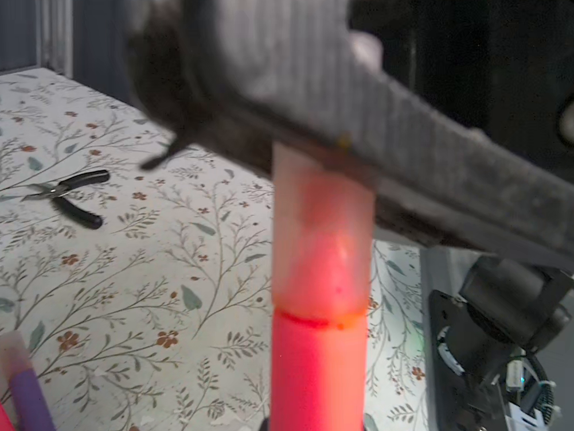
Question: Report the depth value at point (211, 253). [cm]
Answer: Looks like 45.0 cm.

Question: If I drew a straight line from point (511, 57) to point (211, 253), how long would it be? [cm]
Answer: 40.8 cm

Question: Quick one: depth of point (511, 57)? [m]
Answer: 0.068 m from the camera.

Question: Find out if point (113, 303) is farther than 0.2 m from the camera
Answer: yes

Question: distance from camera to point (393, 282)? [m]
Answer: The depth is 0.509 m.

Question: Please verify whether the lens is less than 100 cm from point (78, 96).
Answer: yes

